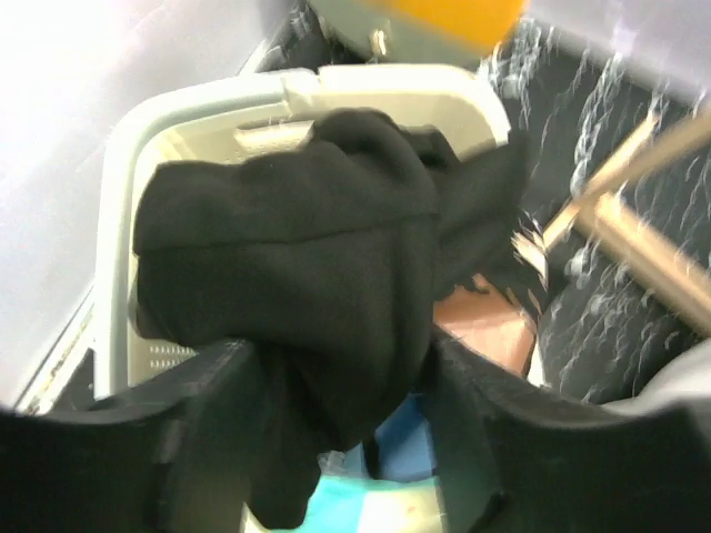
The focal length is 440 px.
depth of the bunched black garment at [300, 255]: 12.1 cm.
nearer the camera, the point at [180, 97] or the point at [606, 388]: The point at [180, 97].
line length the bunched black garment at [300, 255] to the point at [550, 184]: 45.2 cm.
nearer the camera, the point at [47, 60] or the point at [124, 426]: The point at [124, 426].
